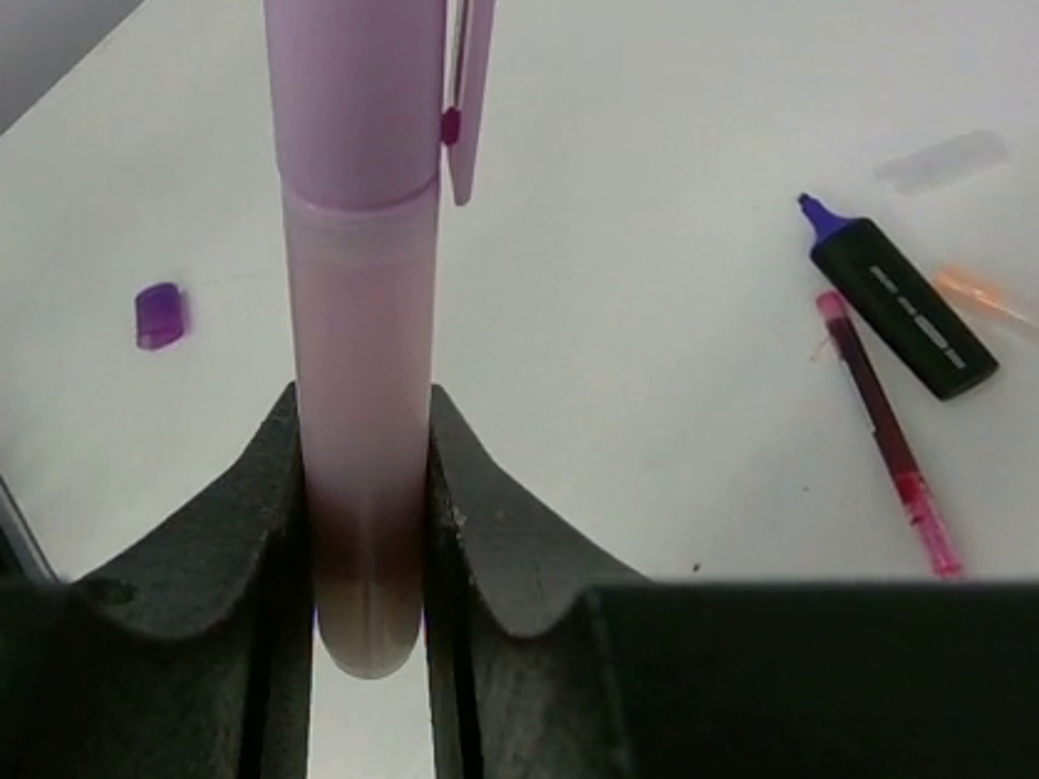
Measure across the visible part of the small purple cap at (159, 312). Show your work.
Real size ≈ 3.6 cm
Edge pixels: (159, 284), (159, 348)
Size in the image = 348 − 284 = 64 px
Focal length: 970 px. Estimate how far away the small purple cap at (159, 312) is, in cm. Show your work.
Distance = focal length × real size ÷ size in the image = 970 × 3.6 ÷ 64 = 54.6 cm
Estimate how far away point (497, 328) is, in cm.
43.7
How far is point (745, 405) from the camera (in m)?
0.373
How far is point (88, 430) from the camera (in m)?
0.508
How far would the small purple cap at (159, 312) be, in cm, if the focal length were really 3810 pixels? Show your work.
Distance = focal length × real size ÷ size in the image = 3810 × 3.6 ÷ 64 = 214.3 cm
